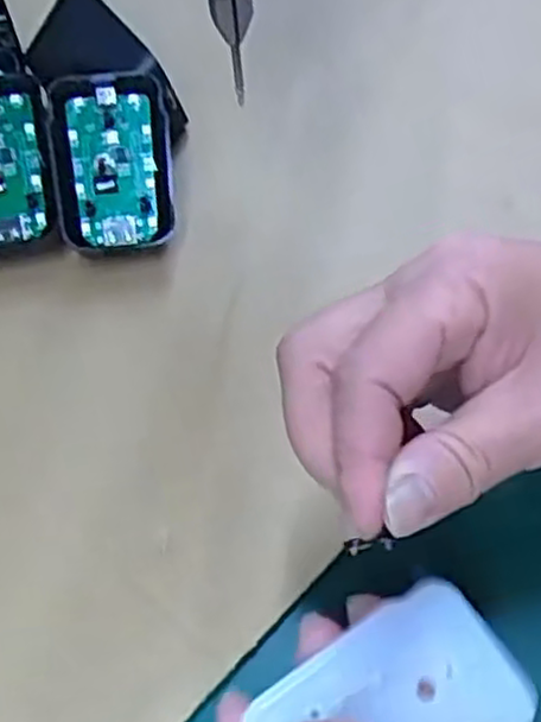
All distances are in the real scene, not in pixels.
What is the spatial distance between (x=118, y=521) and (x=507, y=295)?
154 millimetres

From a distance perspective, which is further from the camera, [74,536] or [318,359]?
[74,536]

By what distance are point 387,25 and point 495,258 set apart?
24.4 centimetres

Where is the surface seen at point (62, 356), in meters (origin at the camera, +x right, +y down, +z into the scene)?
(-0.079, 0.000, 0.330)

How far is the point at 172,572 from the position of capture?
0.901 ft

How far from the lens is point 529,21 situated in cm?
42.7

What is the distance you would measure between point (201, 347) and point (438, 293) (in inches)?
5.47

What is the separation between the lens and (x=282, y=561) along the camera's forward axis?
271 millimetres

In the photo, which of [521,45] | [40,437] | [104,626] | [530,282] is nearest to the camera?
[530,282]

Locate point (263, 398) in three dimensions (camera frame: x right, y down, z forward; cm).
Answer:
(-0.2, 1.4, 31.0)

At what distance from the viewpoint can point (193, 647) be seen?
259mm

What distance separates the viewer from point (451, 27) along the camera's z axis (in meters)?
0.42

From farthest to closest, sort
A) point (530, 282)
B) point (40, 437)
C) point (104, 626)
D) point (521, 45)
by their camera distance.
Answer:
point (521, 45) > point (40, 437) > point (104, 626) > point (530, 282)

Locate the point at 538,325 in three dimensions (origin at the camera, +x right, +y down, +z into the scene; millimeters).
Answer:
(64, -8, 206)

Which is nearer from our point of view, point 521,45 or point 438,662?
point 438,662

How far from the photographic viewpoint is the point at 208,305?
1.102ft

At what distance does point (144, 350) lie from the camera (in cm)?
32.7

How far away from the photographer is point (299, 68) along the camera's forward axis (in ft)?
1.30

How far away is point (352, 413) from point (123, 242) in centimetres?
16.7

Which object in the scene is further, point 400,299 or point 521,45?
point 521,45

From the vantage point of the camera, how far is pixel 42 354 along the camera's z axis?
0.33 m

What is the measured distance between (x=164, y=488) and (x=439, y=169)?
0.631 ft

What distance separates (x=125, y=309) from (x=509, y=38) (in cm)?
23.0
